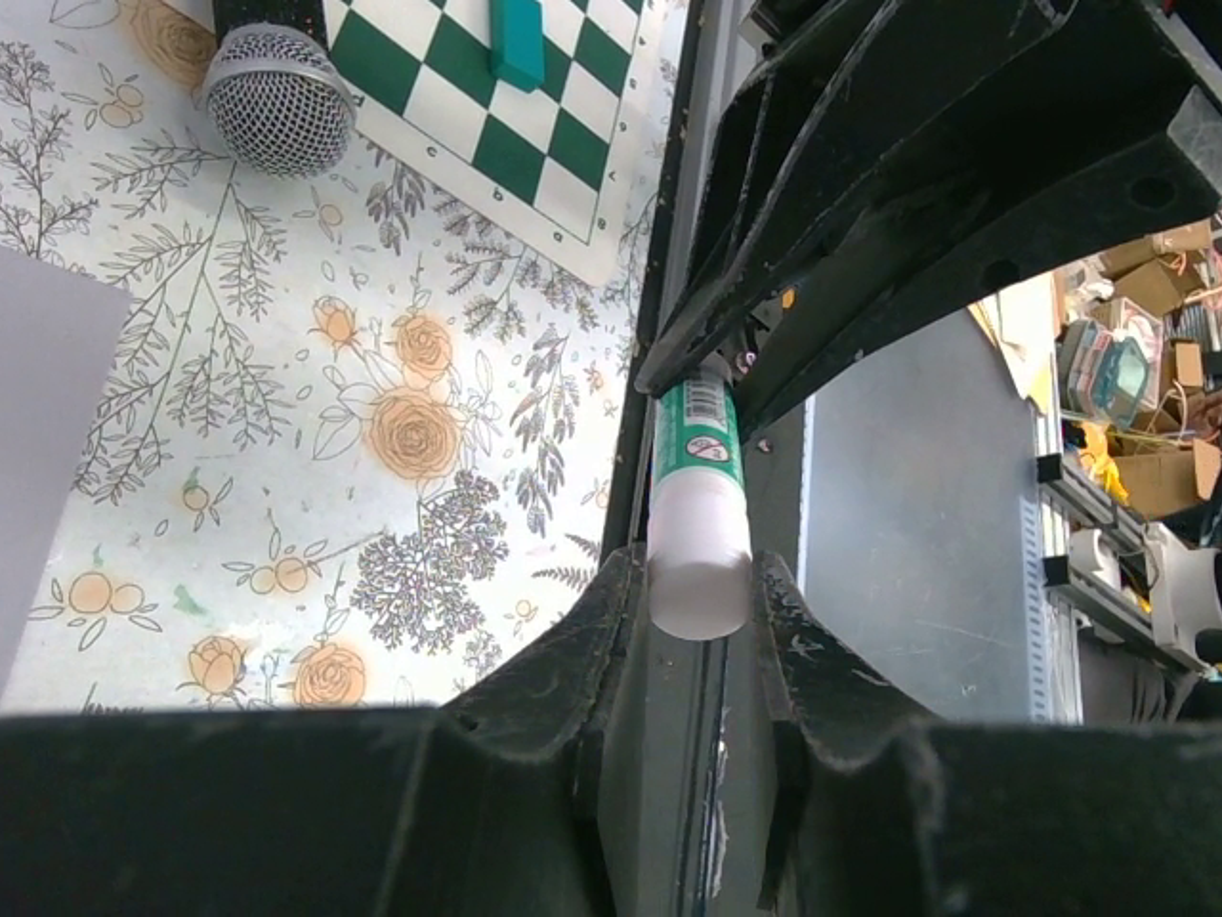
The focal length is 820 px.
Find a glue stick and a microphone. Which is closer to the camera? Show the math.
Glue stick: at (697, 539), depth ≈ 14.6 cm
Microphone: at (275, 96), depth ≈ 28.9 cm
Depths: 14.6 < 28.9
Closer: glue stick
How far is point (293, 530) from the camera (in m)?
0.305
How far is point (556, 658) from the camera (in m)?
0.093
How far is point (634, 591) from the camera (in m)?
0.122
